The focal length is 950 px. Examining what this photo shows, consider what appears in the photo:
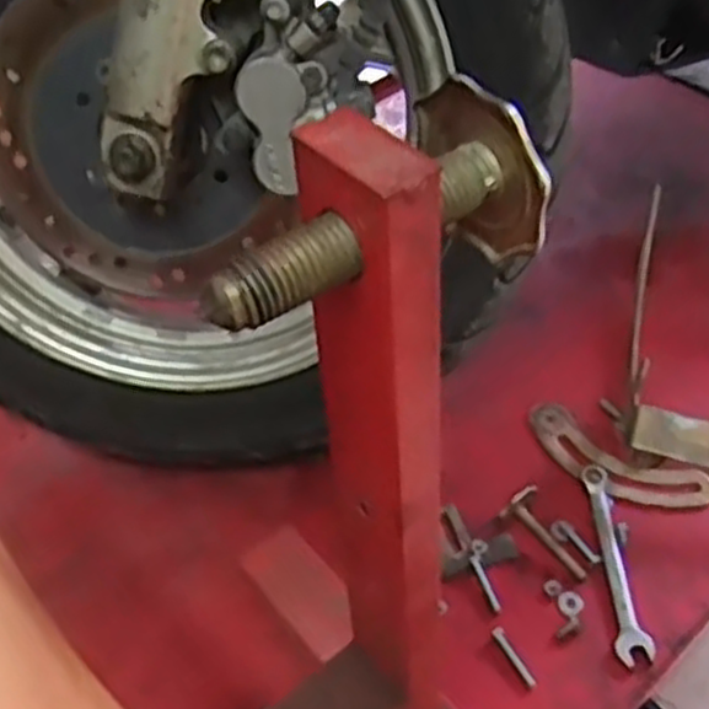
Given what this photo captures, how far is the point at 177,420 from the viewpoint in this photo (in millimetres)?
610

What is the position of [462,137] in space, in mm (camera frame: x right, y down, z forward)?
(32, -64, 275)

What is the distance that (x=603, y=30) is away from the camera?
2.092 feet

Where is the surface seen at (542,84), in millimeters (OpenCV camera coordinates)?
(101, -146, 501)

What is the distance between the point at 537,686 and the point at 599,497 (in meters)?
0.134

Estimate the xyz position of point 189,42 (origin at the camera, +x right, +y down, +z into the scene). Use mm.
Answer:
(-78, -149, 452)

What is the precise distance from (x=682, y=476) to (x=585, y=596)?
122mm

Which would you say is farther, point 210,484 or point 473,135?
point 210,484

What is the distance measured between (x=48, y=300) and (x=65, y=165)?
0.365 feet

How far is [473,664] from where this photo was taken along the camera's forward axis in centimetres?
54.6

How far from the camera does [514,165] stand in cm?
26.2

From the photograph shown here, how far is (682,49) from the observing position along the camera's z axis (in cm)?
67.9

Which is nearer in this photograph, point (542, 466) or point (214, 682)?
point (214, 682)

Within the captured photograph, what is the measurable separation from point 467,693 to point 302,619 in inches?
3.96

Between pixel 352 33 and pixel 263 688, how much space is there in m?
0.359

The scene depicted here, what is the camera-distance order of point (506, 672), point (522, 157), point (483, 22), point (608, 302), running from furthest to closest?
point (608, 302)
point (506, 672)
point (483, 22)
point (522, 157)

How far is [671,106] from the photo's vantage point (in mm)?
1023

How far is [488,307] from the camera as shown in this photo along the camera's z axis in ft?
1.867

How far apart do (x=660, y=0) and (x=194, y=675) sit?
1.620 feet

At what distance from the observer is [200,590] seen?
0.582 meters

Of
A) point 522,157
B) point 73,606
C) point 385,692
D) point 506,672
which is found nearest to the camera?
point 522,157

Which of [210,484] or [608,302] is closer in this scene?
[210,484]

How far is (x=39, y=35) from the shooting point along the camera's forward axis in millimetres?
499
